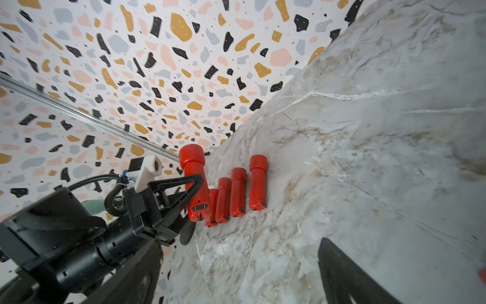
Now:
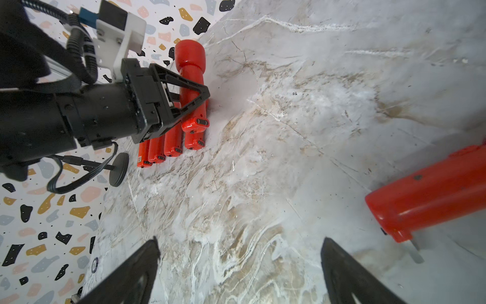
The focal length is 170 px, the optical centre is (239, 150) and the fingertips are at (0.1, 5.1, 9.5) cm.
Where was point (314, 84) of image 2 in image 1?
[375, 144]
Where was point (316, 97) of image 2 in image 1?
[379, 156]
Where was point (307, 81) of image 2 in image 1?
[366, 142]
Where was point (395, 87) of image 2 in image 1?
[476, 141]
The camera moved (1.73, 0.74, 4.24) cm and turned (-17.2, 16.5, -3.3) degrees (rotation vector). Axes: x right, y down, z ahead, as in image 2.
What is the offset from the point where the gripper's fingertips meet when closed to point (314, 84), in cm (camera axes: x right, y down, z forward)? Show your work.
Match in image 1: (375, 144)
Lens distortion: small, but non-square pixels can throw off triangulation
Depth by eye ≈ 24.0 cm
Right of the camera ≈ 10.6 cm
Down from the camera ≈ -8.7 cm
Offset = (right, down, depth) − fingertips = (10.6, -8.7, 24.0) − (0.1, 5.1, 9.5) = (10.5, -13.8, 14.5) cm
Is that point where the fingertips would close? no
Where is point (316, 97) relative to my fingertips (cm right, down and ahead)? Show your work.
Match in image 1: (379, 156)
Lens distortion: small, but non-square pixels can throw off triangulation
Depth by eye ≈ 23.5 cm
Right of the camera ≈ 10.6 cm
Down from the camera ≈ -6.9 cm
Offset = (right, down, depth) − fingertips = (10.6, -6.9, 23.5) − (0.1, 5.1, 9.5) = (10.5, -12.0, 14.0) cm
Is that point where the fingertips would close? no
